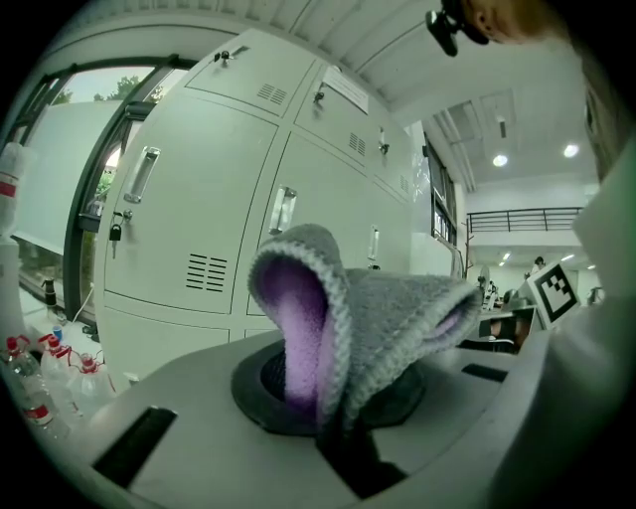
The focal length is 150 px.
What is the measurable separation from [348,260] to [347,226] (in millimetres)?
94

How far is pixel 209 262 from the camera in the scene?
9.03 inches

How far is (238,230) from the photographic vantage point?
0.26 meters

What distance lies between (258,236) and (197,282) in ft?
0.47

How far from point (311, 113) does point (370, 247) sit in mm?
423

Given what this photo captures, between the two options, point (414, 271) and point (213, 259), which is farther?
point (414, 271)

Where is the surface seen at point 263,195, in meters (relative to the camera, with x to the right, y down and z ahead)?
(-0.113, -0.114, 0.277)

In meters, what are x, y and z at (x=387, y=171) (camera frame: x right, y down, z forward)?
(0.251, -0.307, 0.499)

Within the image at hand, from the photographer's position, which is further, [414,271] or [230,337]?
[414,271]

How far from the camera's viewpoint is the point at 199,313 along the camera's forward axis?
0.712 ft

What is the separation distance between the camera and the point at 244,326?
0.26 metres

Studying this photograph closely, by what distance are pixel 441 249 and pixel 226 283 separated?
963 mm

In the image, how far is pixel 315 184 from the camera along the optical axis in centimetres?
33.9

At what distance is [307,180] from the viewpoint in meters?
0.33

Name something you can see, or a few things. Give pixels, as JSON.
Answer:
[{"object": "cloth", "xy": [350, 315]}]

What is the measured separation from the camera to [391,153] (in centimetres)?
52.3

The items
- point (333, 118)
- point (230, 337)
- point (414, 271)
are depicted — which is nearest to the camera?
point (230, 337)

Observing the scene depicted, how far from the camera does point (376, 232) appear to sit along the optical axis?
0.46 m
